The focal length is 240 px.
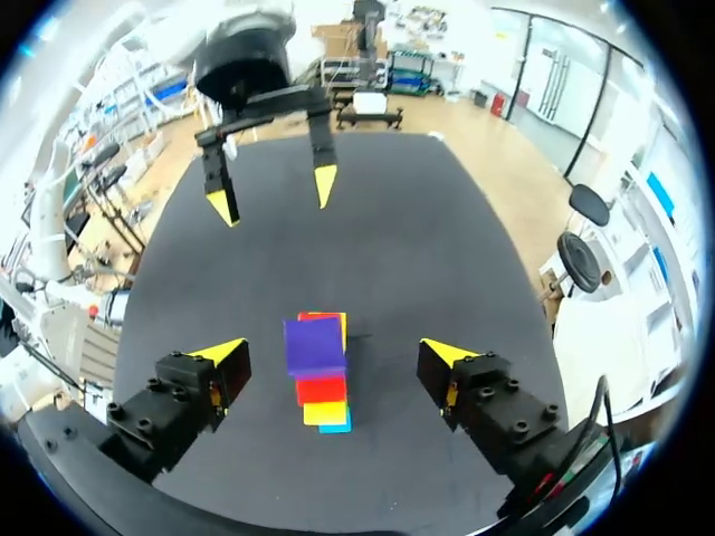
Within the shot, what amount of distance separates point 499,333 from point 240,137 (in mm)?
2744

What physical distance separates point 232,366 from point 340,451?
192 millimetres

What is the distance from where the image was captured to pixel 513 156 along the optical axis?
2.075 meters

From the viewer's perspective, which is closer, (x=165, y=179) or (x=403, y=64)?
(x=165, y=179)

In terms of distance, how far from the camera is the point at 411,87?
2.898 metres

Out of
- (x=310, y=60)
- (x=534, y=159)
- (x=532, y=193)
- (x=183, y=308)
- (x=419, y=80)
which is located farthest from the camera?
(x=419, y=80)

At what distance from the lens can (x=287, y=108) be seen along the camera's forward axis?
17.5 cm

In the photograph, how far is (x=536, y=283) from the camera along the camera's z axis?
3.823 feet

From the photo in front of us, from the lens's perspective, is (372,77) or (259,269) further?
(372,77)

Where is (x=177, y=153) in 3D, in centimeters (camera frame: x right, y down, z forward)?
(-196.3, -126.2, 208.4)

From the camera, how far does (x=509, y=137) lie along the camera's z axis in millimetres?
2411

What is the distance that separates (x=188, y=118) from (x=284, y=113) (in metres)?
4.290

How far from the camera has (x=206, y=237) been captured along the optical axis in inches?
13.71

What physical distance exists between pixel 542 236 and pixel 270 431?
210.7cm

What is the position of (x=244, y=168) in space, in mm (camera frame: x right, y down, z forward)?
(-215, -200, 457)

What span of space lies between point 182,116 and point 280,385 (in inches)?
186.47

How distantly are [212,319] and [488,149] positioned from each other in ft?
9.578

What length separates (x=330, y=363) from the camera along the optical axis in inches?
5.04

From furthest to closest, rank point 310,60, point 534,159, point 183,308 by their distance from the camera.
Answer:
point 310,60 > point 534,159 > point 183,308

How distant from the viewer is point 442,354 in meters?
0.083

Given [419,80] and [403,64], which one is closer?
[403,64]

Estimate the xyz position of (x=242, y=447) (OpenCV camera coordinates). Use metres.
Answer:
(-0.110, 0.208, 0.182)

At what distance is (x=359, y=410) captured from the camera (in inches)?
8.43
